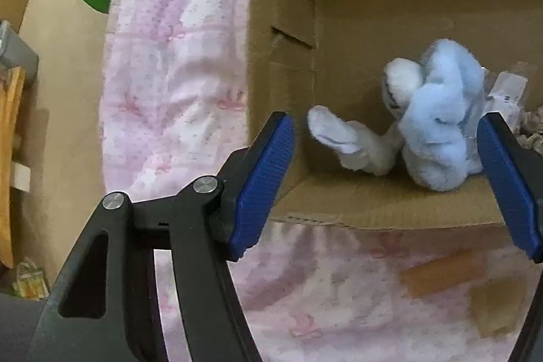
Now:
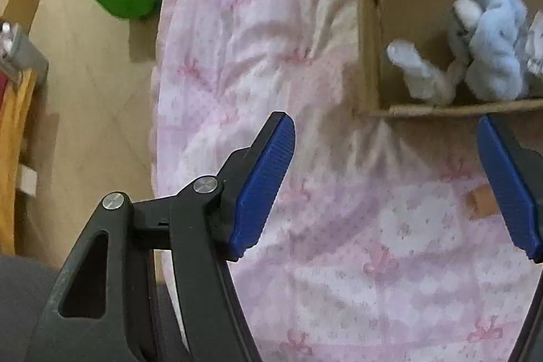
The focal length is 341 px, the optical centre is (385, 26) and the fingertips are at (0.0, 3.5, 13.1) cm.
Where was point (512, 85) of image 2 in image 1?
[452, 176]
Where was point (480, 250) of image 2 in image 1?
[409, 328]
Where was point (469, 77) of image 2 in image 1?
[405, 154]
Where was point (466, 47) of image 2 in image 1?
[397, 125]
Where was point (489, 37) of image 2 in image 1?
[420, 126]
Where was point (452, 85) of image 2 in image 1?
[392, 151]
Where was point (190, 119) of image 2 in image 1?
[133, 158]
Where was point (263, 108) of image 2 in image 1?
[191, 160]
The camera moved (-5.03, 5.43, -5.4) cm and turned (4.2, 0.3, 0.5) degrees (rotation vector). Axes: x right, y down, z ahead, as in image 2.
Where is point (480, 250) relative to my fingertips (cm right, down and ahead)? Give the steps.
Match in image 1: (409, 328)
Lens distortion: too large to triangulate
Estimated depth ≈ 20.0 cm
Right of the camera ≈ 6.8 cm
Down from the camera ≈ 16.1 cm
From the fingertips = (right, down, depth) - fingertips = (6.8, 16.1, 20.0) - (0.0, 3.5, 13.1) = (6.8, 12.6, 6.9) cm
Between the fingers? no
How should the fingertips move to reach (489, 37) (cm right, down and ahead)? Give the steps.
Match in image 1: (420, 126)
Lens distortion: small
Without the rotation = (420, 126) rotated by (-4.2, -0.3, -0.5) degrees = (420, 153)
Parallax in y = 153 - 37 = 116 px
Pixels from centre = 153 - 26 = 127 px
Depth = (focal length * move down - pixels from centre * move ahead) / parallax = (341 * 5.43 - 127 * (-5.4)) / 116 = (1851.63 - (-685.8)) / 116 = 2537.43 / 116 = 21.9 cm
Right of the camera ≈ 6.9 cm
Down from the camera ≈ 0.7 cm
From the fingertips = (right, down, depth) - fingertips = (6.9, 0.7, 21.9) - (0.0, 3.5, 13.1) = (6.9, -2.8, 8.8) cm
Between the fingers? no
